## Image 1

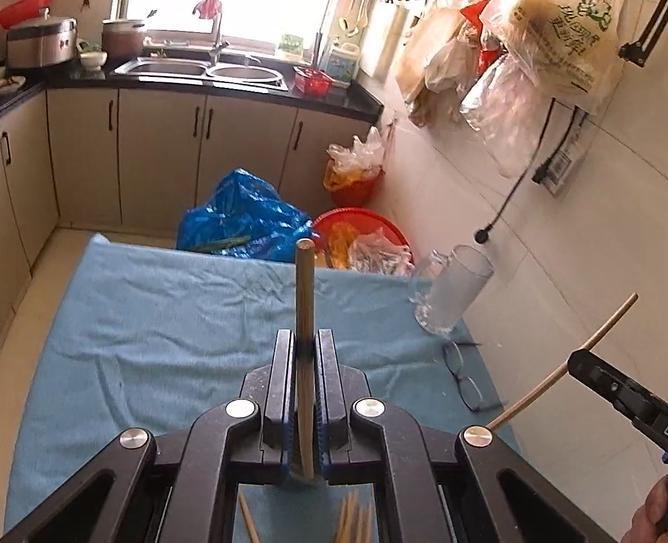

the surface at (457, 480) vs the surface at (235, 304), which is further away surface at (235, 304)
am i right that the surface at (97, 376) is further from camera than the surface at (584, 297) nope
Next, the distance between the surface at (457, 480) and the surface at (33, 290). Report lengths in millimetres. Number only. 1640
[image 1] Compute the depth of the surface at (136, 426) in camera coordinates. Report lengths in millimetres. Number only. 325
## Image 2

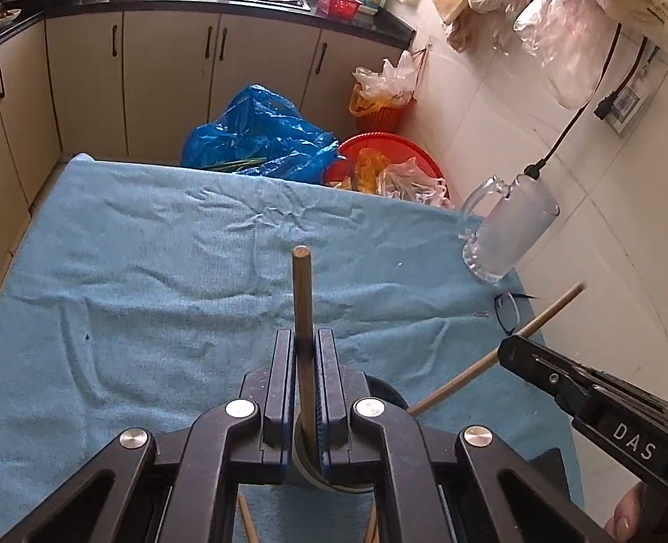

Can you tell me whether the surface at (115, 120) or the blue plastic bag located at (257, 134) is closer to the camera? blue plastic bag located at (257, 134)
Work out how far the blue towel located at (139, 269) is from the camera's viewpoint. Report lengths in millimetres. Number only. 322
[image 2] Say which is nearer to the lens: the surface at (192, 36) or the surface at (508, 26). surface at (508, 26)
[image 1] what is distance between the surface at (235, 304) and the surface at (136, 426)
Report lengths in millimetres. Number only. 242
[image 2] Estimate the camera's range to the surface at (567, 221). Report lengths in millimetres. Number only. 542
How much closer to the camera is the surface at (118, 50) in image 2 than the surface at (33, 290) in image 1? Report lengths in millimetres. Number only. 166
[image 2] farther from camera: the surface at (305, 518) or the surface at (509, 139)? surface at (509, 139)
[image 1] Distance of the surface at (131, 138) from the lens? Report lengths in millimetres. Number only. 1163
